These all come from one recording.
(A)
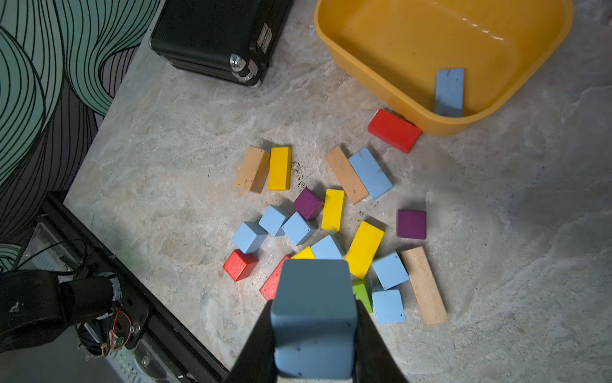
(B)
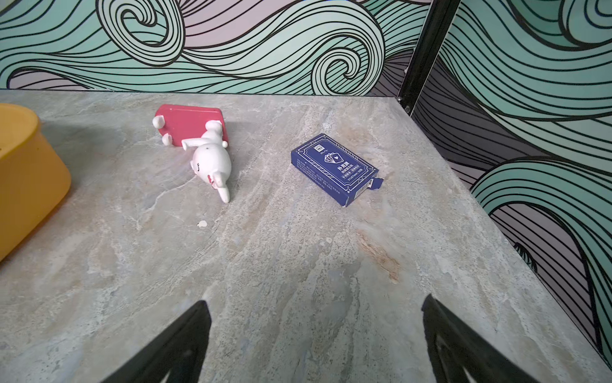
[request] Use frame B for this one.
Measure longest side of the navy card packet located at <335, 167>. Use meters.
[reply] 0.09 meters.
